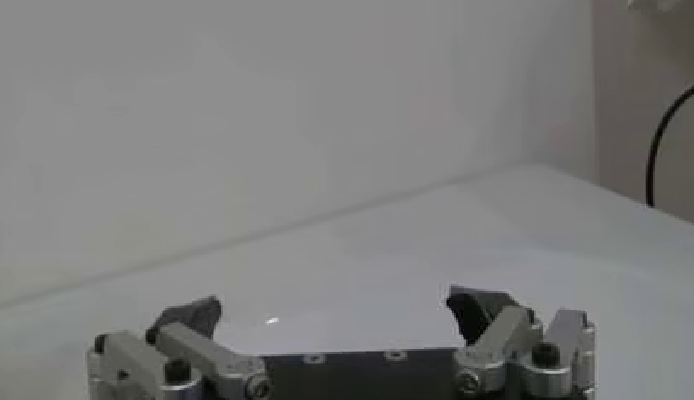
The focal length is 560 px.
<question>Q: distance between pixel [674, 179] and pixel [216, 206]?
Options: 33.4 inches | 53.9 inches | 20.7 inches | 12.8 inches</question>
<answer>20.7 inches</answer>
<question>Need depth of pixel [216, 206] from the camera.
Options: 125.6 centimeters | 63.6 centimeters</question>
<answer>63.6 centimeters</answer>
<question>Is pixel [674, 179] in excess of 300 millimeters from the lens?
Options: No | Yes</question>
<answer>Yes</answer>
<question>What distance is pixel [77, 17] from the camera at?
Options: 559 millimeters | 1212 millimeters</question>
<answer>559 millimeters</answer>
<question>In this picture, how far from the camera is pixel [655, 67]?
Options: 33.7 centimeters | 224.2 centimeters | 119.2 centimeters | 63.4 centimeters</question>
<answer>63.4 centimeters</answer>
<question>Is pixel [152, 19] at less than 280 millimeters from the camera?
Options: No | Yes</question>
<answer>No</answer>
